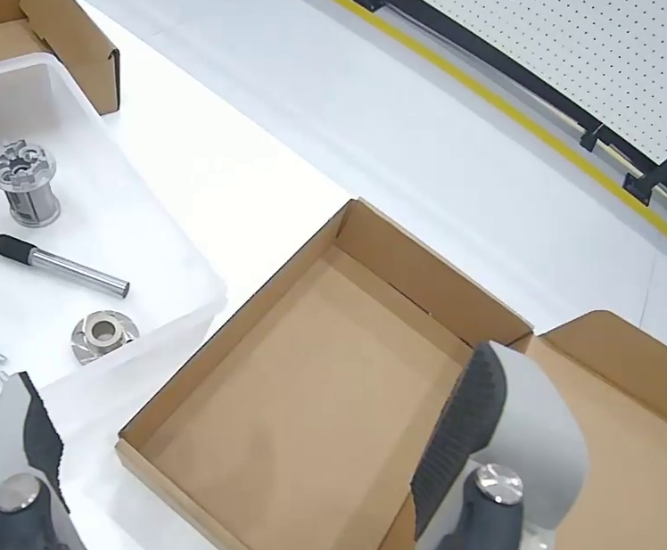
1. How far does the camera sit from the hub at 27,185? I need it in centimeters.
33.4 centimeters
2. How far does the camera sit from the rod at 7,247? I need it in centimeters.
33.2 centimeters
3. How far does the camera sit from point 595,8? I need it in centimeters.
121.3 centimeters
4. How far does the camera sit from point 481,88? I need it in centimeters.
163.5 centimeters
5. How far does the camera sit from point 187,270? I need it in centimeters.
35.4 centimeters
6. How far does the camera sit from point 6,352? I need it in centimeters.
29.7 centimeters
